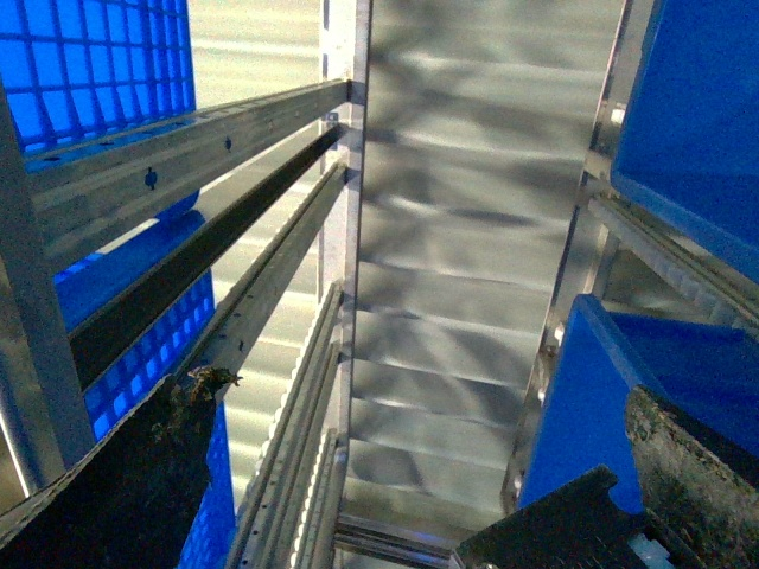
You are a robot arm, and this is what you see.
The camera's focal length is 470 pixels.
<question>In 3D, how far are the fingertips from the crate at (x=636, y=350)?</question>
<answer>332 millimetres</answer>
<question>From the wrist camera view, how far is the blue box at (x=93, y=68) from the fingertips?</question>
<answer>259 millimetres</answer>
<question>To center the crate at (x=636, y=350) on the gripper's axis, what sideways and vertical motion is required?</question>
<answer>right by 193 millimetres / down by 156 millimetres</answer>
